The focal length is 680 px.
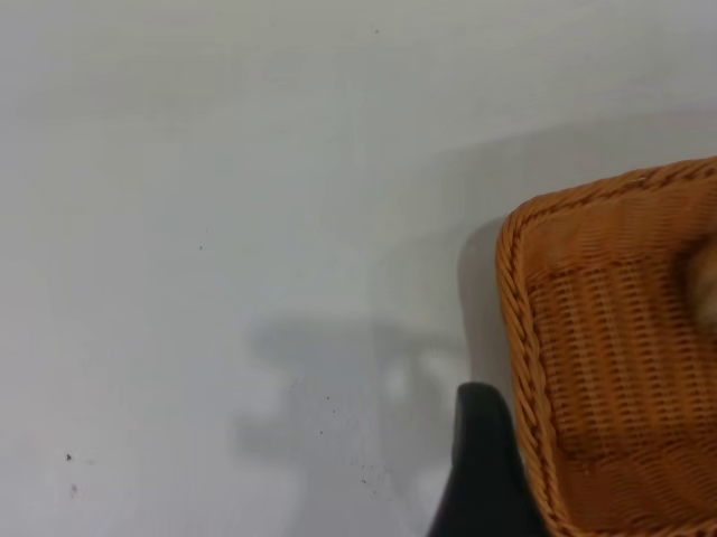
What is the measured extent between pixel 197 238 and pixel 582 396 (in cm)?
26.2

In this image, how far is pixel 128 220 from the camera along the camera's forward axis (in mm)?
456

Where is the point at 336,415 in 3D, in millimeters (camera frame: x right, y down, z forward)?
(-19, 89, 434)

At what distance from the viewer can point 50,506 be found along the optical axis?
419 millimetres

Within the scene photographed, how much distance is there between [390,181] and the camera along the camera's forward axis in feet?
1.524

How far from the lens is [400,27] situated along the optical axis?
0.485 m

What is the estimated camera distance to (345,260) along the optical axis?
17.86 inches

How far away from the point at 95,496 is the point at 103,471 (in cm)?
1.5

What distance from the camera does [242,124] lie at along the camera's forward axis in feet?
1.545

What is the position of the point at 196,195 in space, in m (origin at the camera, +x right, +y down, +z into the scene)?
(-0.114, -0.054, 0.461)

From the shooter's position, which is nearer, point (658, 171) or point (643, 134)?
point (658, 171)

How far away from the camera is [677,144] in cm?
46.2

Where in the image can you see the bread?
[706,286]

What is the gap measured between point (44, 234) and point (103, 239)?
38 mm

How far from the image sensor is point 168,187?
46.1cm

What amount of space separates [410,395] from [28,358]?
242mm
